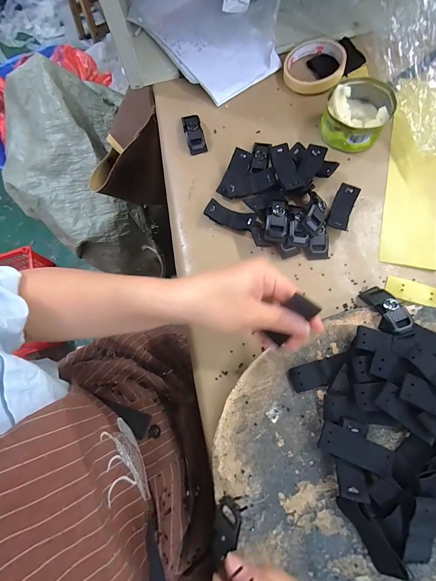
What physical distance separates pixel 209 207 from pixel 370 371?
26.0 centimetres

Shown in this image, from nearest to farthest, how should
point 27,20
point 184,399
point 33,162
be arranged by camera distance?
point 184,399 → point 33,162 → point 27,20

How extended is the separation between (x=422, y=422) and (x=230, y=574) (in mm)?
206

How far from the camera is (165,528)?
303mm

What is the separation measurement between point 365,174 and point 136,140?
40.3 cm

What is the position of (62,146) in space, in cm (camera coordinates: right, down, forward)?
(-42.3, -39.3, 75.2)

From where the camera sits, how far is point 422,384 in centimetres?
25.1

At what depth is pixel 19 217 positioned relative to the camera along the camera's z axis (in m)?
1.302

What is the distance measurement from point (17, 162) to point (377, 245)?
979 mm

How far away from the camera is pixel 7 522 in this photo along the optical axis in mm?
151

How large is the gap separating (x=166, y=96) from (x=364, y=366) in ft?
1.564

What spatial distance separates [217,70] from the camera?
424 mm

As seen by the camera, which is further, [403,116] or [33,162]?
[33,162]

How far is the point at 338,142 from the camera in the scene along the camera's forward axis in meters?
0.377

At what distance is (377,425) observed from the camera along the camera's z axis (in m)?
0.275

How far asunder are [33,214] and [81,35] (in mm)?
1602

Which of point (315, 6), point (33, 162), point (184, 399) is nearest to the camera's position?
point (184, 399)

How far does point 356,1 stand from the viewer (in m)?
0.407

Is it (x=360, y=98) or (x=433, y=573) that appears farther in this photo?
(x=360, y=98)

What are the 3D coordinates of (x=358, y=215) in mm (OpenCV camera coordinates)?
(182, -98, 358)

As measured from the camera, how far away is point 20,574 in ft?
0.485

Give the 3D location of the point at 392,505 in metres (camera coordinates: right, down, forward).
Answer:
(0.151, 0.186, 0.239)

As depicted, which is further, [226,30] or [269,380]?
[226,30]
